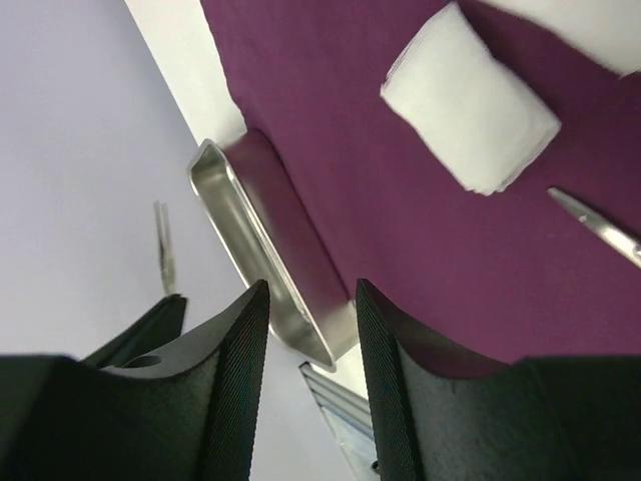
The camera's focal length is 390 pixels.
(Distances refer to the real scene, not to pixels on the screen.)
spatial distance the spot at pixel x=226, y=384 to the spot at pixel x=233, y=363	0.3 in
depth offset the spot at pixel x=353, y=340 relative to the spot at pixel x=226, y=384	11.0 in
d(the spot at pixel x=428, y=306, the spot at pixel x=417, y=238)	2.1 in
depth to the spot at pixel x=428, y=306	10.5 in
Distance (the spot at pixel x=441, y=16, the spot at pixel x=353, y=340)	10.8 in
